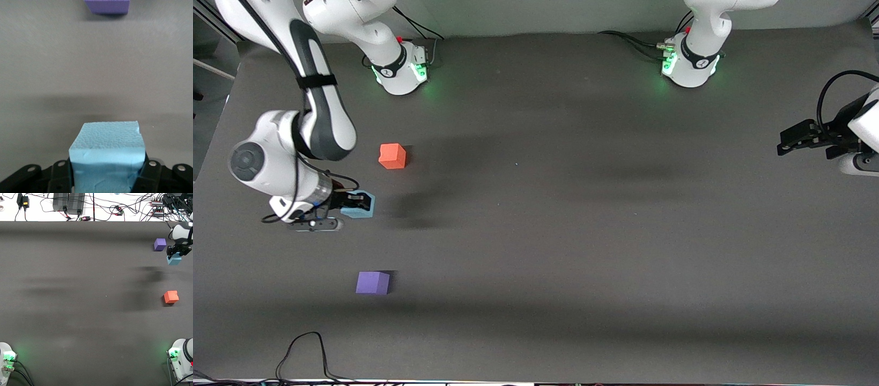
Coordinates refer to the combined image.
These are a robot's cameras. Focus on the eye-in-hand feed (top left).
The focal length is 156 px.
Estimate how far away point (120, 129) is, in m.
0.16
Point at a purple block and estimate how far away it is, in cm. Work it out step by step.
Position in the image: (107, 6)
Edges: (88, 7), (128, 7)
Size in pixels = 128 - 88 = 40 px
Actual size ~ 6.1 cm
Depth = focal length * actual size / size in pixels = 156 * 6.1 / 40 = 23.8 cm
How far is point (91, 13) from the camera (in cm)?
25.8
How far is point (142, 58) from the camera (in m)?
0.27
